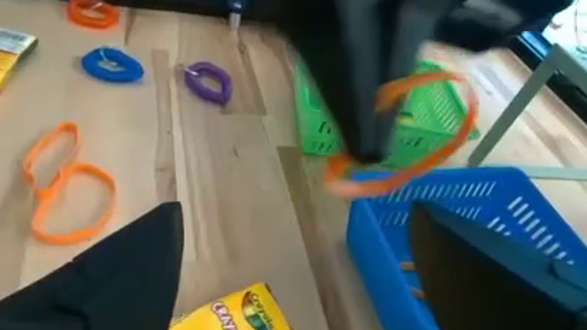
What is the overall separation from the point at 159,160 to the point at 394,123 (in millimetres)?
241

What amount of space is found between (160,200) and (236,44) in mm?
242

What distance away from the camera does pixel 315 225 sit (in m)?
0.351

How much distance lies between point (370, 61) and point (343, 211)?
226 millimetres

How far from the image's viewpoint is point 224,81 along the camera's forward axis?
439 millimetres

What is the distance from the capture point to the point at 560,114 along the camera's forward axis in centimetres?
57.8

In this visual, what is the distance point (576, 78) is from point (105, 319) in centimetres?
37.7

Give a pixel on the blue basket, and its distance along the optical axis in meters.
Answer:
[479,193], 0.371 meters

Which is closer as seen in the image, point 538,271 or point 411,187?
point 538,271

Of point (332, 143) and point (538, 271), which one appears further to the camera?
point (332, 143)

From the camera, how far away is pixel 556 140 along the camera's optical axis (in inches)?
20.92

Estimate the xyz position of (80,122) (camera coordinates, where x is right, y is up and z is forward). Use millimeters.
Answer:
(-173, 34, 358)

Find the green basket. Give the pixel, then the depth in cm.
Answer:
(430,112), 45.8 cm

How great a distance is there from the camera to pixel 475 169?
0.355 metres

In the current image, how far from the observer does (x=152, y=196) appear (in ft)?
1.076

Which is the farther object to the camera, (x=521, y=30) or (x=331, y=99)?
(x=521, y=30)

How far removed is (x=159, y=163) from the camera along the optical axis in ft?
1.153

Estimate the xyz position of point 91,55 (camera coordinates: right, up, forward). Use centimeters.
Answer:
(-19.0, 10.2, 41.2)

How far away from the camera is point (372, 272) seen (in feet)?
1.002
